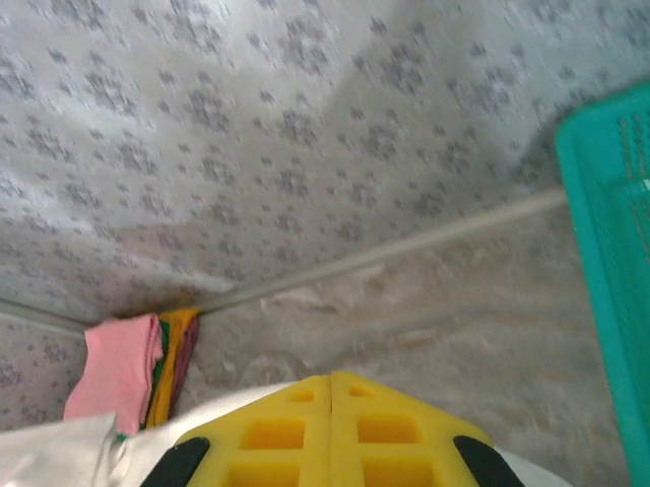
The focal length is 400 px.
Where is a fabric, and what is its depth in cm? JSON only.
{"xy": [190, 335], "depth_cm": 70.6}
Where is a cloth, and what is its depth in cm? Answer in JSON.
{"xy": [125, 347], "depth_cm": 69.9}
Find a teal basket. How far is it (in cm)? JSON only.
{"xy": [603, 139], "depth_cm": 36.2}
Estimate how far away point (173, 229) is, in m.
0.553
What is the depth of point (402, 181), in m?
0.463
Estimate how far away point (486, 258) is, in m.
0.464
